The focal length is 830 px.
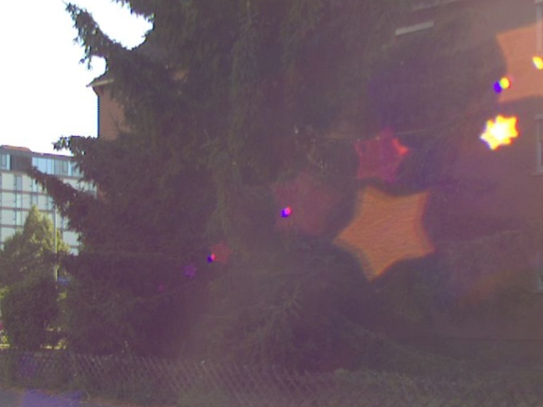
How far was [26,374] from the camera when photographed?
1444cm

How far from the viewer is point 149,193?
16549 mm

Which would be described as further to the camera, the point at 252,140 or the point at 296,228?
the point at 252,140

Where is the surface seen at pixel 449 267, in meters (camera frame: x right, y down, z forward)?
(2.76, 1.02, 13.99)

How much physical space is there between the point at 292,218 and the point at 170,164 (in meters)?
3.94

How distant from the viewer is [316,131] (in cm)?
1798

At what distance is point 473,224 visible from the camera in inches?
663

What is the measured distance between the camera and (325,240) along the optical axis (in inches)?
595

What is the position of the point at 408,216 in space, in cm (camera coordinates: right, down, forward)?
(216, 23, 1420)

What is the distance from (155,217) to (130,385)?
4111mm

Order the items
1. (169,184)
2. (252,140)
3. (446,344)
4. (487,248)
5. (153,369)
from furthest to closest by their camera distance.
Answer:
1. (446,344)
2. (169,184)
3. (252,140)
4. (487,248)
5. (153,369)

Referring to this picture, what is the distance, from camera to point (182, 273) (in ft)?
49.2

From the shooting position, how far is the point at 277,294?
46.5ft

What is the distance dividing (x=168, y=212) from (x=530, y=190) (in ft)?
31.8

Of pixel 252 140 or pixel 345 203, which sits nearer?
pixel 252 140

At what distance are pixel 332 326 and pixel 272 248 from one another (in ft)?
5.38

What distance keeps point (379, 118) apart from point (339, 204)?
2479 mm

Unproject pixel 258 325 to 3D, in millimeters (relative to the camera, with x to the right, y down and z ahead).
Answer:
(-202, 1831, 12911)

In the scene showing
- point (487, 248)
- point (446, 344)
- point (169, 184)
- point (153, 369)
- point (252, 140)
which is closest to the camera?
point (153, 369)

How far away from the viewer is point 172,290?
14823 millimetres

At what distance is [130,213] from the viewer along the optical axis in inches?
652

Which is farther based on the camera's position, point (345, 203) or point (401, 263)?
point (345, 203)

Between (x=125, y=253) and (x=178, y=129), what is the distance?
249 centimetres
